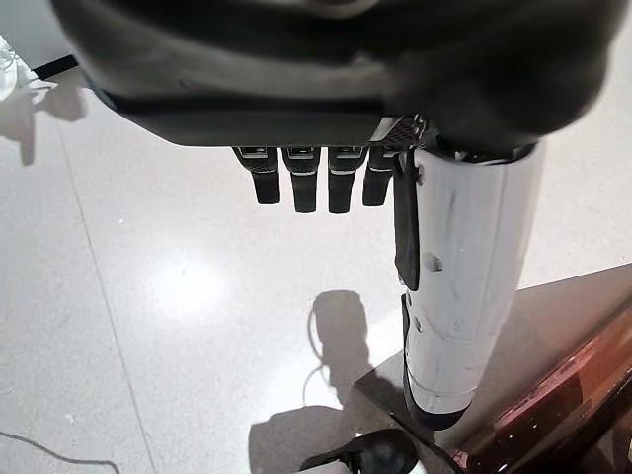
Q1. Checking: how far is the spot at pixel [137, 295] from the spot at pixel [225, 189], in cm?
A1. 25 cm.

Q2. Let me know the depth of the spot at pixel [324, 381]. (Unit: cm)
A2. 48 cm.

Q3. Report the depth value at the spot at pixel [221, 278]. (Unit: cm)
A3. 56 cm.

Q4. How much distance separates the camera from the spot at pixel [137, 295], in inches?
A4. 22 in.

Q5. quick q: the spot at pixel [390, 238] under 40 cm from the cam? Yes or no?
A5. No.

